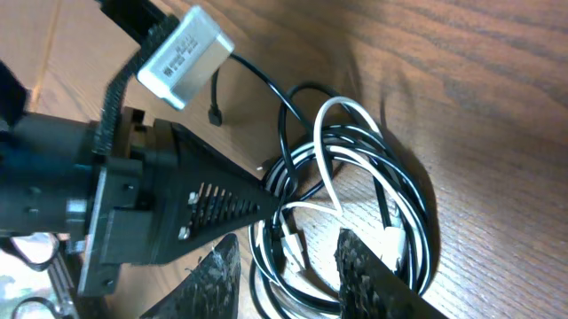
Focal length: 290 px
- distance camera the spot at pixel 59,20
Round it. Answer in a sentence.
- The scene depth at the spot at pixel 59,20 is 0.59 metres.
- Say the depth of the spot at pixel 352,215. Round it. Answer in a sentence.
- The z-distance from the camera to the spot at pixel 352,215 is 0.18 metres.
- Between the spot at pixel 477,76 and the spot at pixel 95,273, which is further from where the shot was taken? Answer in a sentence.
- Out of the spot at pixel 95,273 and the spot at pixel 477,76, the one further from the camera is the spot at pixel 477,76.
